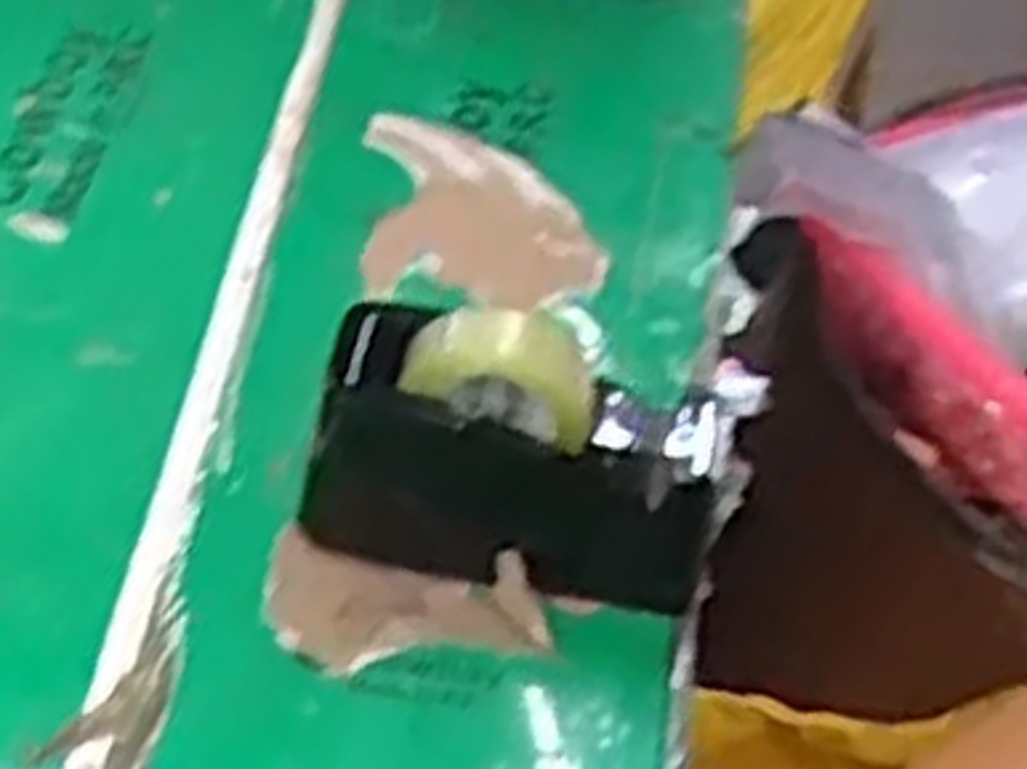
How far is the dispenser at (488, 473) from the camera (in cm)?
52.9
